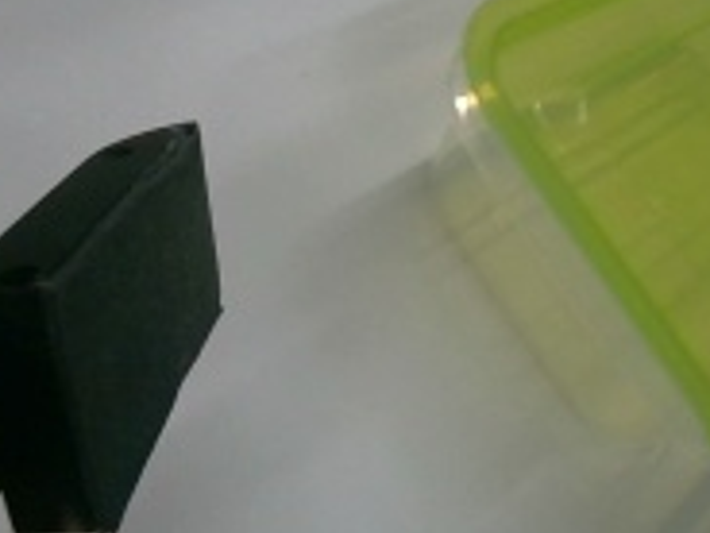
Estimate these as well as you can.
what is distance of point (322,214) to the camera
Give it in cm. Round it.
19 cm
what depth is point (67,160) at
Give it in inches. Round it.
7 in
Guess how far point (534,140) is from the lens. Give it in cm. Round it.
16 cm
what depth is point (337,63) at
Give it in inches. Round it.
8 in
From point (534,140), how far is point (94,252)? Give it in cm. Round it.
10 cm
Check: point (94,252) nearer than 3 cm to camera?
Nope
